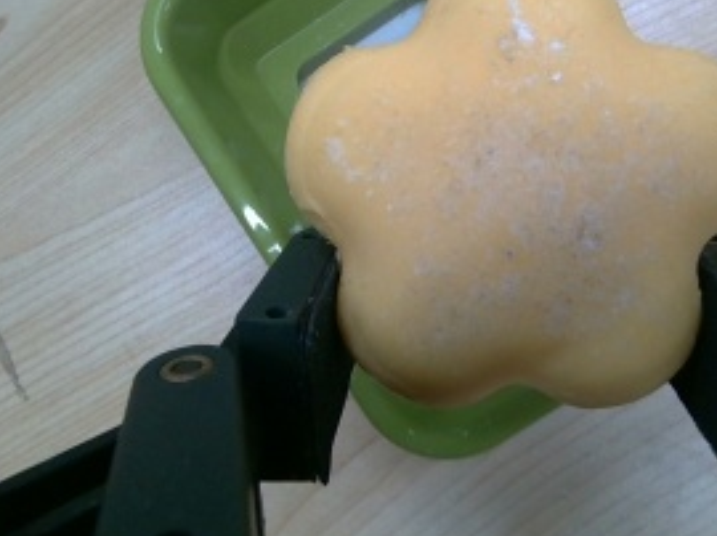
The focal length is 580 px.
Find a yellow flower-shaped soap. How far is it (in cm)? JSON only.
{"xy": [527, 149], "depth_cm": 7.2}
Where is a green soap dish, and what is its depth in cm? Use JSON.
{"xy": [264, 1], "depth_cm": 14.8}
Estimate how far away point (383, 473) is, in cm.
16.8
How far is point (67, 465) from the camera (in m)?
0.066
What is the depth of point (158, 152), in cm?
16.6
